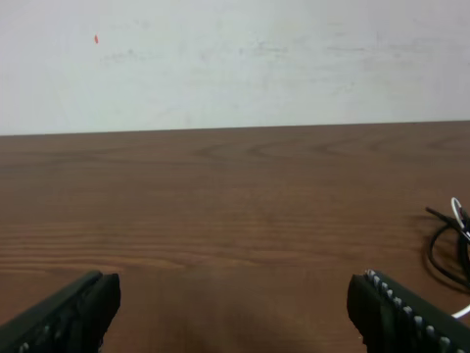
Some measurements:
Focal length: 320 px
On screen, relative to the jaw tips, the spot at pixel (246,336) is lower.
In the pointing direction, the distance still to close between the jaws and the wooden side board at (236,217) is 0.255 metres.
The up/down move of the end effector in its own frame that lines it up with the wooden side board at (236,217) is 0.142 metres down.
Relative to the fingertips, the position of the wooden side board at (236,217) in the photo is higher.
